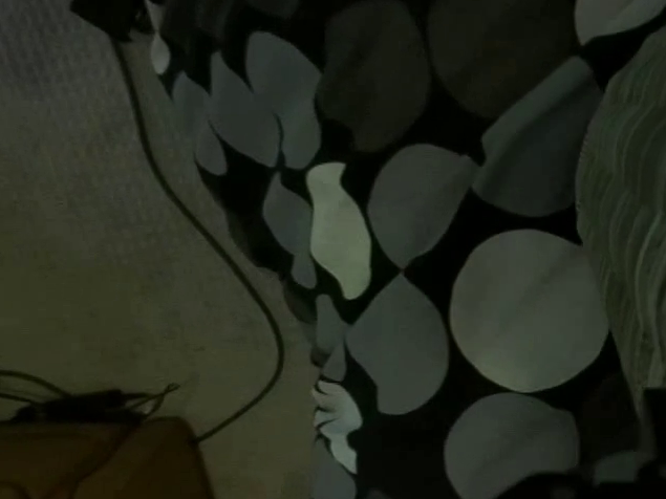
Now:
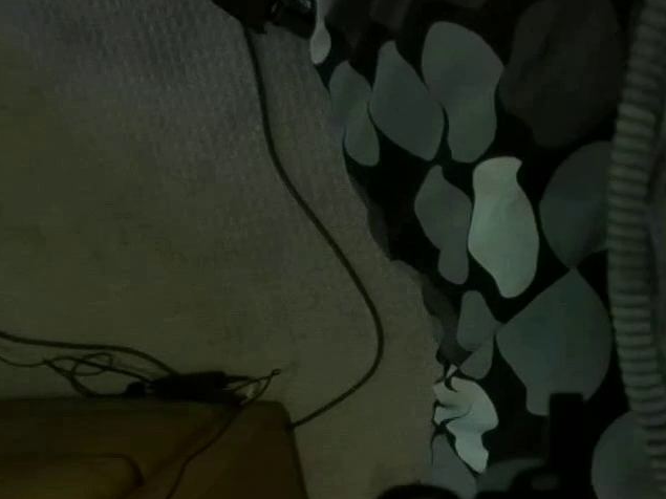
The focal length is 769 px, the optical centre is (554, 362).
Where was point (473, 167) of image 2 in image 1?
[305, 173]
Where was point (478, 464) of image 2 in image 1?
[351, 466]
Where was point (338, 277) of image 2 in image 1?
[231, 286]
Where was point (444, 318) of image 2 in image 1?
[309, 322]
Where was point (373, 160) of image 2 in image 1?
[222, 169]
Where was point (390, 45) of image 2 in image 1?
[218, 55]
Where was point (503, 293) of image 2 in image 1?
[346, 295]
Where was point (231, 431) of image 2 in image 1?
[128, 450]
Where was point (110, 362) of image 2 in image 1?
out of view
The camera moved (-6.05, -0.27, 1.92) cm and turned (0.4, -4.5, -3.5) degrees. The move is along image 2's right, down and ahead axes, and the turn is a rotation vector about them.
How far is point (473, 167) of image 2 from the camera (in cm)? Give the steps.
Match in image 1: (305, 173)
Lens distortion: small
With the camera's turn undone = (305, 173) rotated by (-0.4, 4.5, 3.5) degrees = (382, 170)
Parallax in x = 382 - 473 = -91 px
Pixels from centre = 382 - 554 = -172 px
Depth = (focal length · move right - pixels from centre · move ahead) / parallax = (769 · (-6.05) - (-172) · 1.92) / (-91) = (-4652.45 - (-330.24)) / (-91) = -4322.21 / (-91) = 47.5 cm
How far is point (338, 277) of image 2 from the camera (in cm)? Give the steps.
Match in image 1: (231, 286)
Lens distortion: small
With the camera's turn undone = (231, 286) rotated by (-0.4, 4.5, 3.5) degrees = (305, 276)
Parallax in x = 305 - 338 = -33 px
Pixels from centre = 305 - 554 = -249 px
Depth = (focal length · move right - pixels from centre · move ahead) / parallax = (769 · (-6.05) - (-249) · 1.92) / (-33) = (-4652.45 - (-478.08)) / (-33) = -4174.37 / (-33) = 126.5 cm
